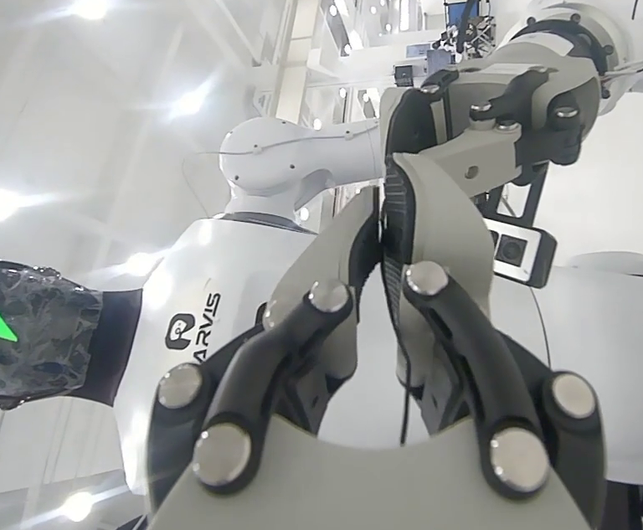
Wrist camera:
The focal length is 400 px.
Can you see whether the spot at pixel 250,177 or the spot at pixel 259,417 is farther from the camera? The spot at pixel 250,177
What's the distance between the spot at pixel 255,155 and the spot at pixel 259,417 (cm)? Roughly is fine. 46 centimeters
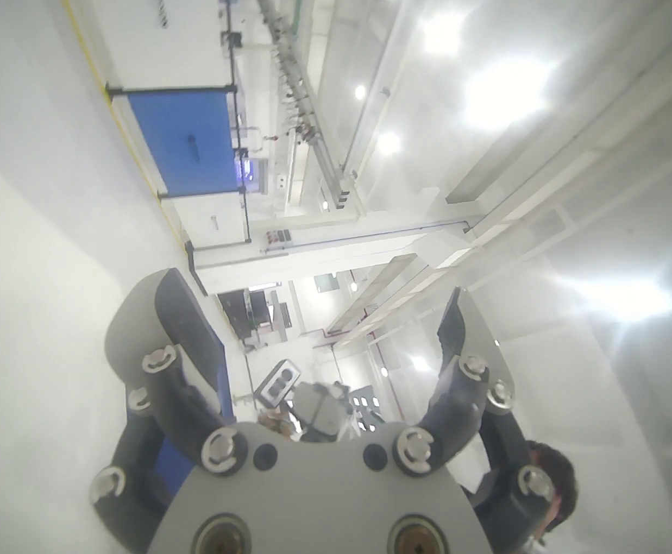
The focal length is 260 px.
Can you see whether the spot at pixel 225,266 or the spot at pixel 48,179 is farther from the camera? The spot at pixel 225,266
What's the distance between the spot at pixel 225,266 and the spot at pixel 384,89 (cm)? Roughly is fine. 403 centimeters
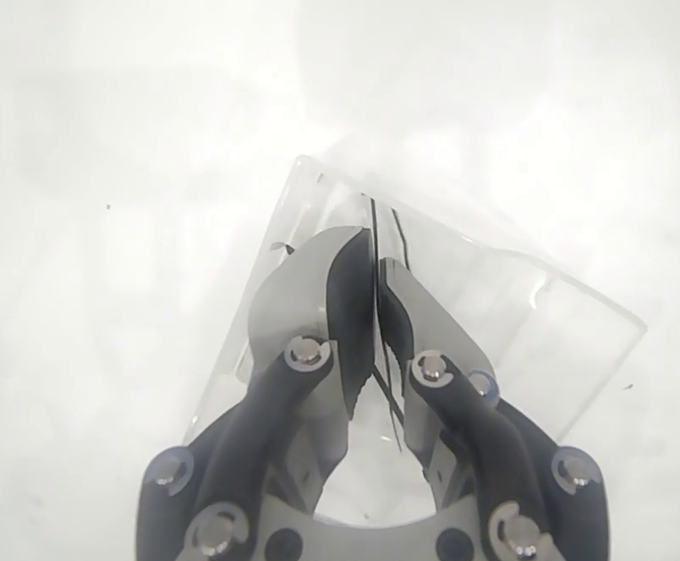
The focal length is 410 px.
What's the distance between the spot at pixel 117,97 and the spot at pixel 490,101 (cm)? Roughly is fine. 11 centimeters
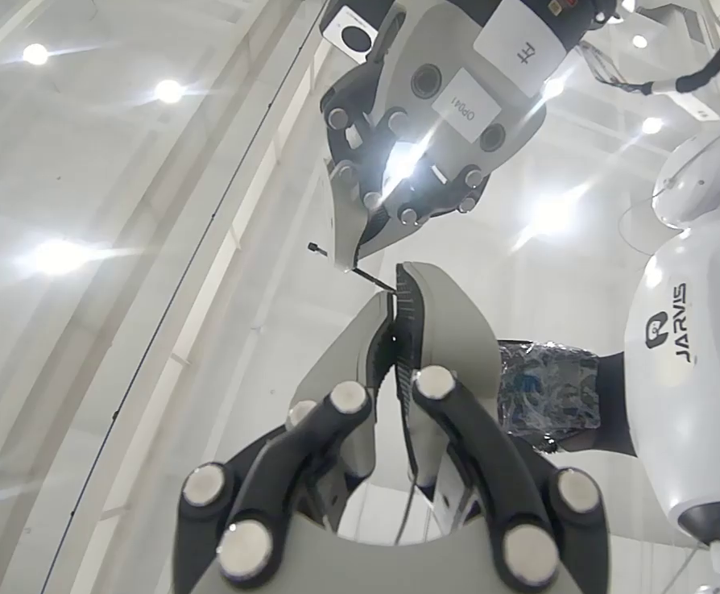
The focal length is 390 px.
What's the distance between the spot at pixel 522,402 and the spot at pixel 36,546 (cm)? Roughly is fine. 670 centimeters
